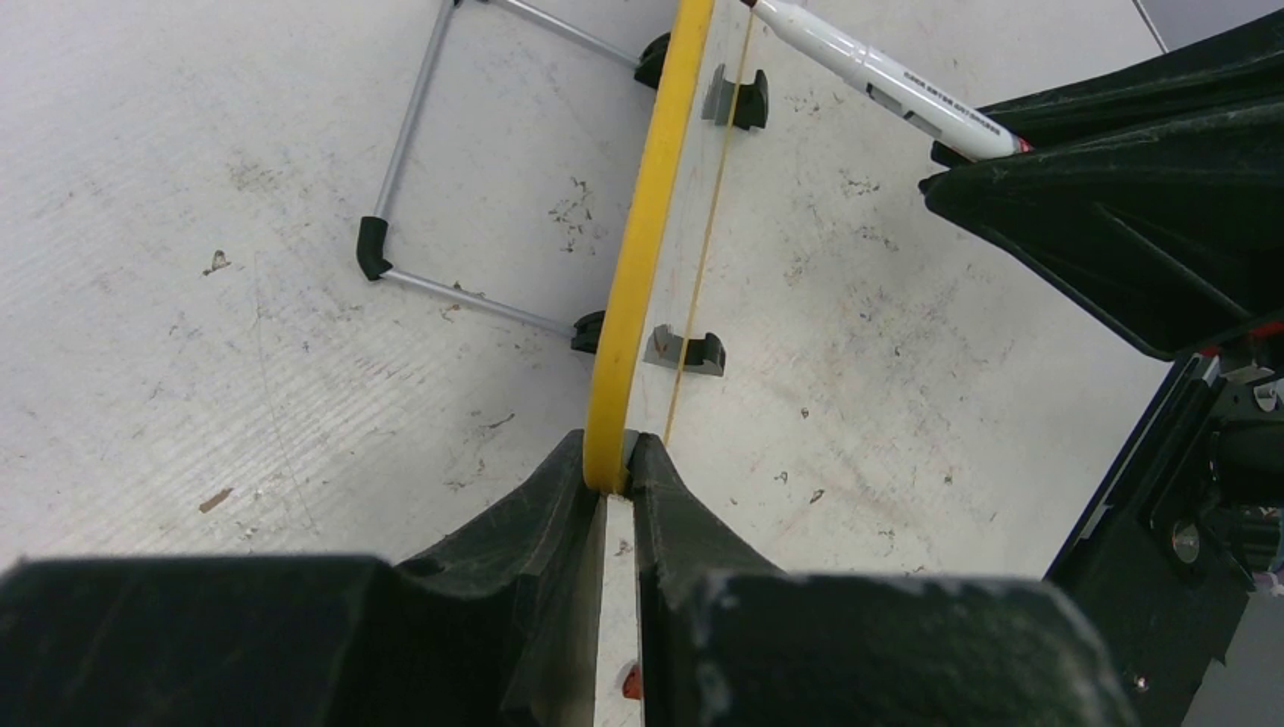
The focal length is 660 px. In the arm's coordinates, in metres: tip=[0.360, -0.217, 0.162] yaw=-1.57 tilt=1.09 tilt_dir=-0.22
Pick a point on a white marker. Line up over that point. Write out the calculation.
White marker: at (956, 124)
Going straight down, the gripper lands at: (494, 461)
Gap right in the image ~ 0.077 m
Gap up in the image ~ 0.080 m
Image right, in the arm's axes = (cos(yaw), sin(yaw)) = (cos(-1.57), sin(-1.57)) = (0.001, -1.000)
Image up, in the arm's axes = (-sin(yaw), cos(yaw)) = (1.000, 0.001)
Move = gap right * image right + gap up * image up = 0.077 * (0.001, -1.000) + 0.080 * (1.000, 0.001) = (0.080, -0.077) m
New position = tip + move = (0.360, -0.217) + (0.080, -0.077) = (0.440, -0.294) m
Length of the move = sqrt(0.080**2 + (-0.077)**2) = 0.111 m
Lined up already (within 0.02 m)? 0.111 >= 0.02, so no
